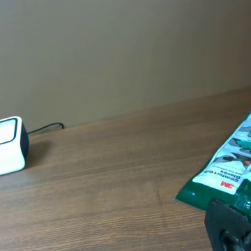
lateral delta fingertips to the scanner at pixel column 5, row 147
Answer in centimetres. -> 19.5 to the left
What is the lateral distance, with direction, from the gripper tips to the green glove pack at pixel column 238, row 164? Answer in centimetres. -> 20.9 to the right
Distance from the jaw tips to the green glove pack at pixel column 238, row 164 along the approach axis? Answer in centimetres. Number only. -> 20.9
Range to the scanner at pixel column 5, row 147? Answer in centimetres. Number only. -> 47.5
